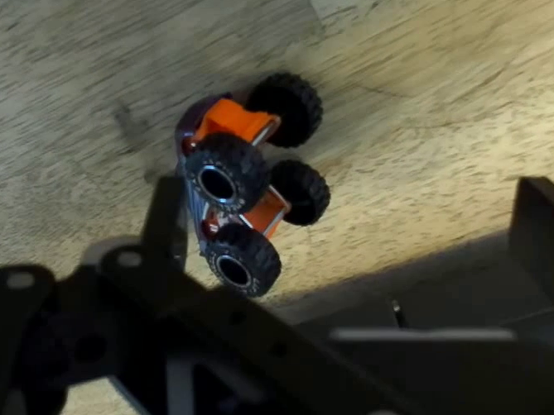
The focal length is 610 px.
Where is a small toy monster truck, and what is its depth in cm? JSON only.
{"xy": [246, 195], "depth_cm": 19.7}
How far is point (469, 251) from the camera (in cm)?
27.9
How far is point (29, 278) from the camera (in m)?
0.107
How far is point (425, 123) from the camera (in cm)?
24.0
